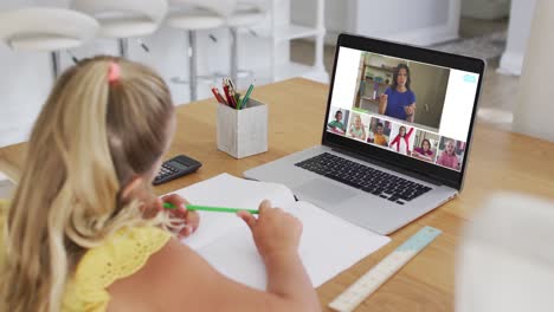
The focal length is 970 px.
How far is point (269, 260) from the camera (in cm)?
152.4
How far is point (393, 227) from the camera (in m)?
1.67
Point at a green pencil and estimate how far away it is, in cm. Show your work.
Position in the image: (210, 208)
Endpoints: (163, 206), (257, 212)
Apparent span = sqrt((257 - 163)^2 + (212 - 206)^2) = 94 px
True span ≈ 15.7 cm
Depth = focal length * true span / apparent span = 970 * 15.7 / 94 = 162.0 cm
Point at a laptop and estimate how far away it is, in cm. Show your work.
Position in the image: (386, 134)
Endpoints: (320, 205), (462, 56)
Apparent span = sqrt((462 - 320)^2 + (205 - 56)^2) = 206 px
True span ≈ 38.8 cm
Depth = focal length * true span / apparent span = 970 * 38.8 / 206 = 182.7 cm
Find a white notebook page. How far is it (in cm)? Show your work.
Position in the image: (239, 245)
Endpoints: (178, 193), (384, 245)
Apparent span = sqrt((384 - 178)^2 + (245 - 193)^2) = 212 px
True span ≈ 35.7 cm
Depth = focal length * true span / apparent span = 970 * 35.7 / 212 = 163.3 cm
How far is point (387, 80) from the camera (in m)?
1.84
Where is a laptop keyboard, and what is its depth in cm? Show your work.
Position in the image: (365, 177)
Endpoints: (296, 163), (429, 190)
Apparent span = sqrt((429 - 296)^2 + (190 - 163)^2) = 136 px
True span ≈ 25.6 cm
Depth = focal length * true span / apparent span = 970 * 25.6 / 136 = 182.6 cm
